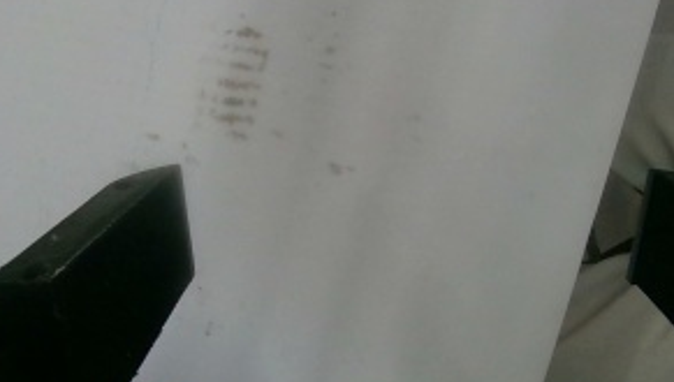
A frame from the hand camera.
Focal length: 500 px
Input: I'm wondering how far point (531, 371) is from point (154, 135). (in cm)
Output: Approximately 29.2 centimetres
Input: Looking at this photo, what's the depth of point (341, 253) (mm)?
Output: Approximately 331 millimetres
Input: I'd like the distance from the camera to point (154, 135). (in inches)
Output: Approximately 13.5 inches
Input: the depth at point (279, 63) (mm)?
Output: Approximately 323 millimetres
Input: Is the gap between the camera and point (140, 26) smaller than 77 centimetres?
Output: Yep
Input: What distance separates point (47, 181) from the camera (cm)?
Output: Approximately 36.0 centimetres
